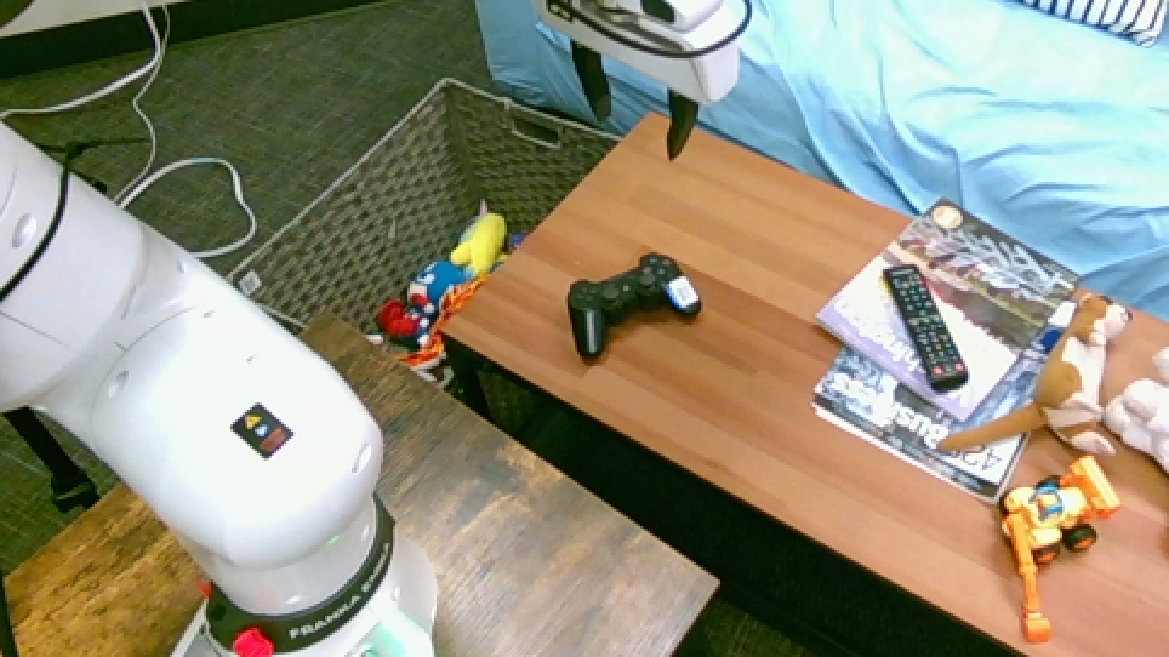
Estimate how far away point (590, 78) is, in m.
0.916
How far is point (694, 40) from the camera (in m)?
0.772
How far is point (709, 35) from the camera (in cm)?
77.6
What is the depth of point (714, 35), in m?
0.779
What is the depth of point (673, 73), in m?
0.825
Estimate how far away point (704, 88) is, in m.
0.811
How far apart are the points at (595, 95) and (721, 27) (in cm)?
18.9
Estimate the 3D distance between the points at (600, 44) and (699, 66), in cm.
11.3
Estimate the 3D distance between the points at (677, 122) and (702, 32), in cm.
12.2
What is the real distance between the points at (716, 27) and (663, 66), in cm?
6.8
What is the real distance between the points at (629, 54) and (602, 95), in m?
0.095
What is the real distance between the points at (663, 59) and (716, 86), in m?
0.054
